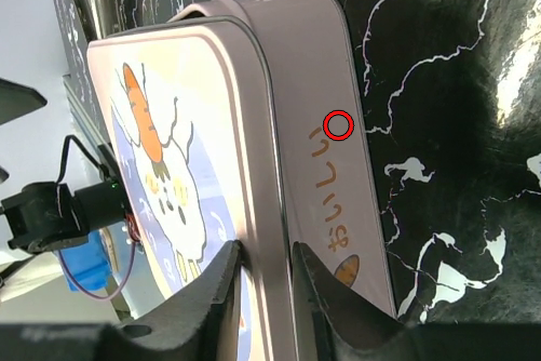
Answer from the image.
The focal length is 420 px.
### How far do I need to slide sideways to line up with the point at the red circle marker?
right: 2.7 centimetres

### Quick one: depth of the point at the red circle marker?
16.2 centimetres

